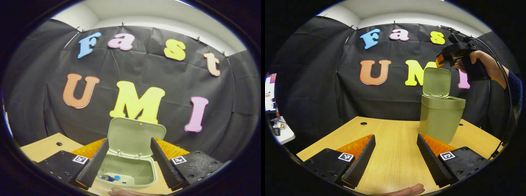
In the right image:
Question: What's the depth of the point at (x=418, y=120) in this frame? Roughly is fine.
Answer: About 83 cm.

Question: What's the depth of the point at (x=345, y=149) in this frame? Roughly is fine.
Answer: About 8 cm.

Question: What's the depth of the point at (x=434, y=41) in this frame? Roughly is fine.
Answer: About 78 cm.

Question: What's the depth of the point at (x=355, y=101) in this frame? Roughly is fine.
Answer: About 81 cm.

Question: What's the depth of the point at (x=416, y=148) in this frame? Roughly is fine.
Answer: About 35 cm.

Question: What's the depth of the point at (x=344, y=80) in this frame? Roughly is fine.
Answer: About 77 cm.

